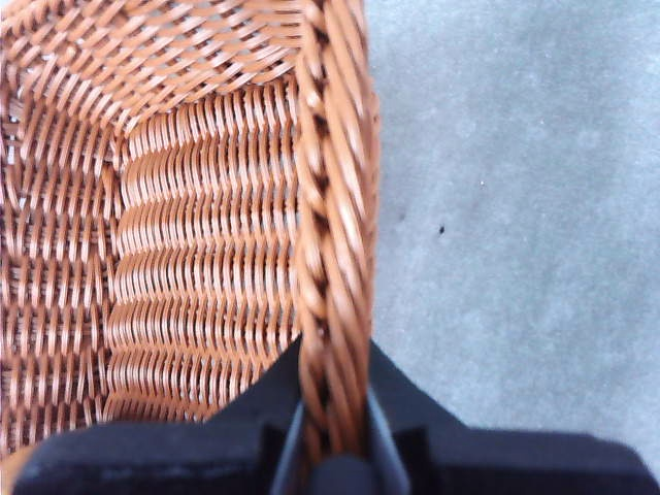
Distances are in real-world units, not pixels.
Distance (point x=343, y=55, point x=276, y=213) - 11.2 cm
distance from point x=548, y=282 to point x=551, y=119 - 8.6 cm
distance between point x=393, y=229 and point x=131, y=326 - 15.0 cm
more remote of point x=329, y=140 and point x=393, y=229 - Point x=393, y=229
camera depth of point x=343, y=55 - 9.8 cm
